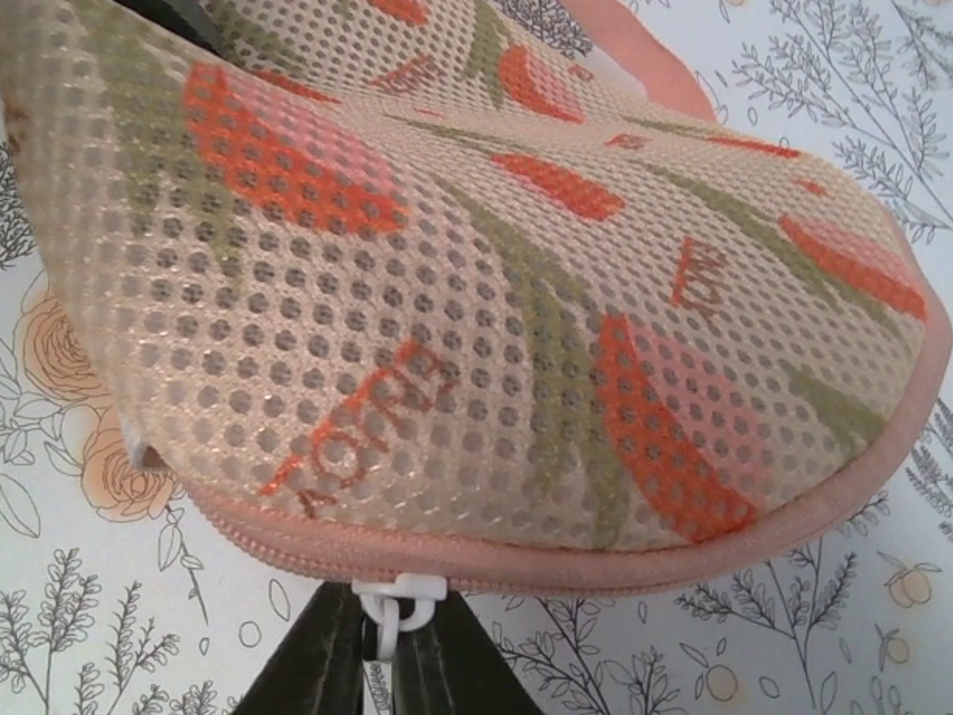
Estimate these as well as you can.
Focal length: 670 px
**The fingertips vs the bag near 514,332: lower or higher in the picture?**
lower

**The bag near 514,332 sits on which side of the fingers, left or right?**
right

